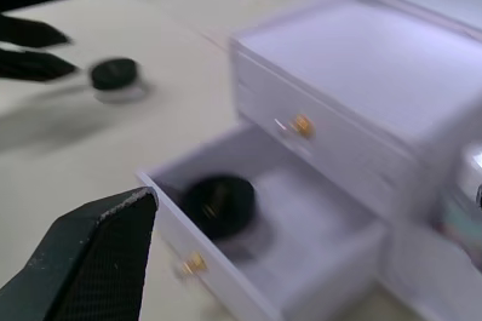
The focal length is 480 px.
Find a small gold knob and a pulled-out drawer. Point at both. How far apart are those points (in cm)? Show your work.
Small gold knob: pixel (303, 126), depth ≈ 30.7 cm
Pulled-out drawer: pixel (305, 258), depth ≈ 33.3 cm
Gap across the image ≈ 9.0 cm
Depth gap = 33.3 − 30.7 = 2.6 cm
Straight-line distance = √(gap across the image² + depth gap²) = √(9.0² + 2.6²) = 9.4 cm
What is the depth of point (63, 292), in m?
0.062
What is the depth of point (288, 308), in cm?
24.9
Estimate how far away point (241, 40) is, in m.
0.339
